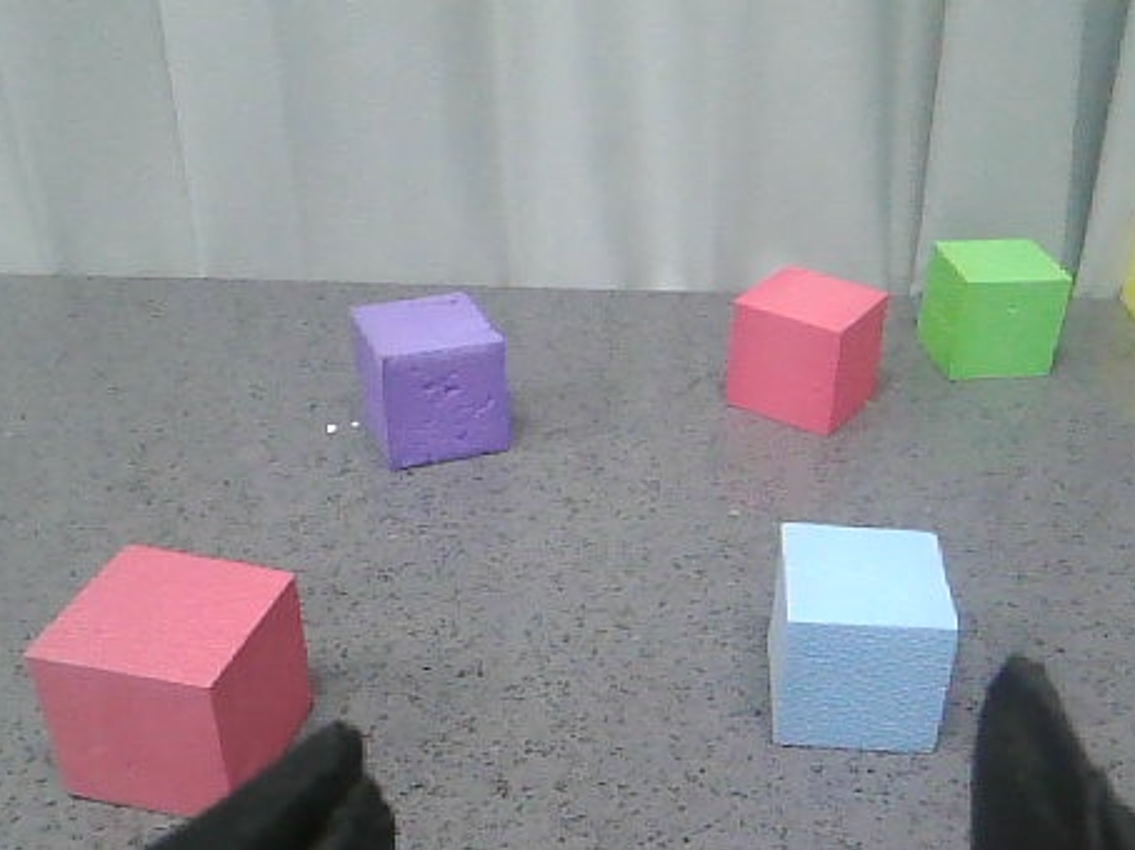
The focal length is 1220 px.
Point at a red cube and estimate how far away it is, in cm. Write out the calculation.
Position in the image: (171, 668)
Opposite edges: (25, 657), (309, 705)
Apparent span = sqrt((309 - 25)^2 + (705 - 657)^2) = 288 px
True span: about 9.2 cm
Distance from the camera = focal length * true span / apparent span = 1220 * 9.2 / 288 = 39.0 cm
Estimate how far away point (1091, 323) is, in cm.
77.5
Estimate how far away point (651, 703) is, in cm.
46.2
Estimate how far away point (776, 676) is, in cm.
44.7
